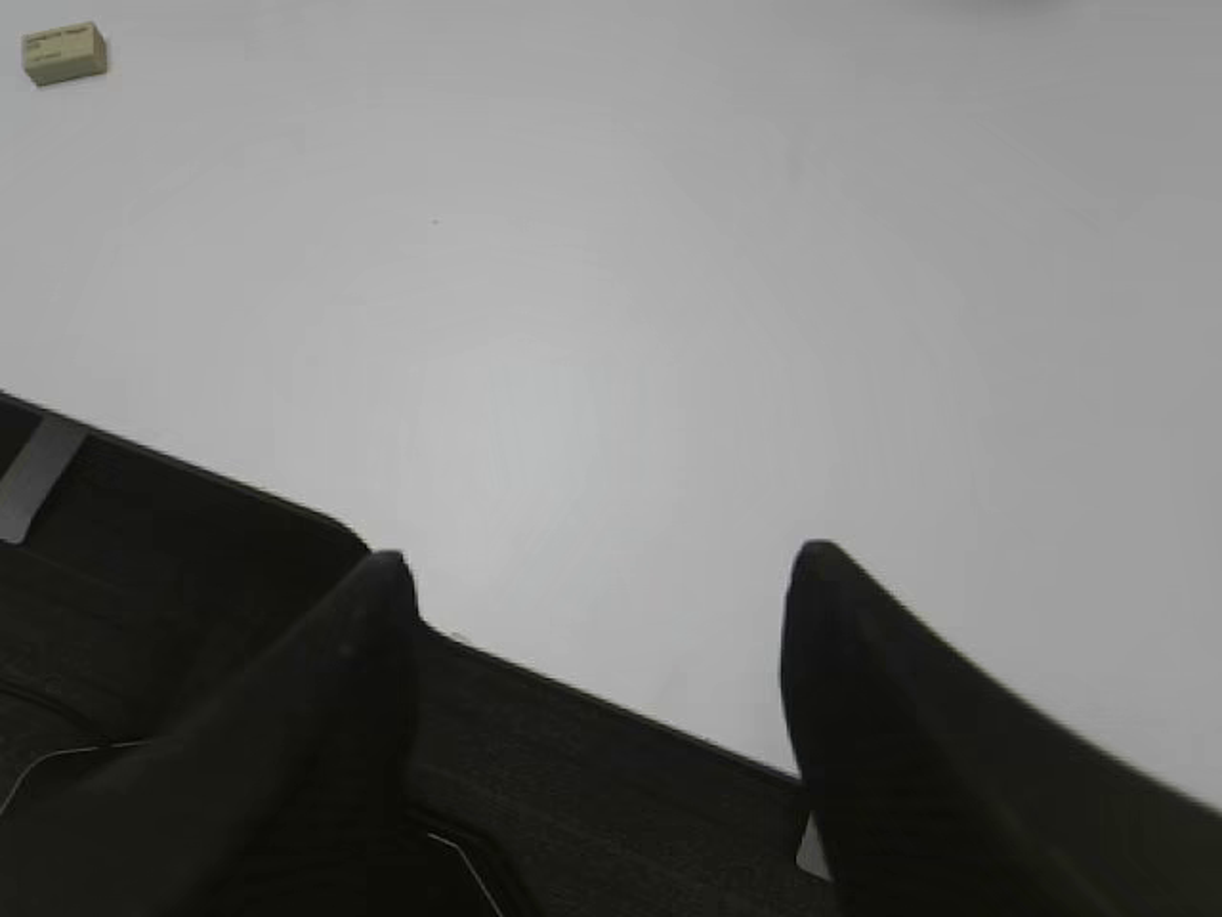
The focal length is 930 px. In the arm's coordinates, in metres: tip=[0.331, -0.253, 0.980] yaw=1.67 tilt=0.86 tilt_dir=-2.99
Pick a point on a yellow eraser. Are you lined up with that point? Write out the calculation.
Yellow eraser: at (69, 52)
Going straight down, the gripper lands at: (648, 825)
Error right in the picture ≈ -0.240 m
Error up in the picture ≈ 0.294 m
Picture right, in the arm's axes = (cos(yaw), sin(yaw)) = (cos(1.67), sin(1.67)) = (-0.099, 0.995)
Picture up, in the arm's axes = (-sin(yaw), cos(yaw)) = (-0.995, -0.099)
Move = error right × picture right + error up × picture up = -0.240 × (-0.099, 0.995) + 0.294 × (-0.995, -0.099) = (-0.269, -0.268) m
New position = tip + move = (0.331, -0.253) + (-0.269, -0.268) = (0.062, -0.521) m
Distance to move = √((-0.269)² + (-0.268)²) = 0.380 m
Lined up (within 0.02 m)? 0.380 ≥ 0.02, so no
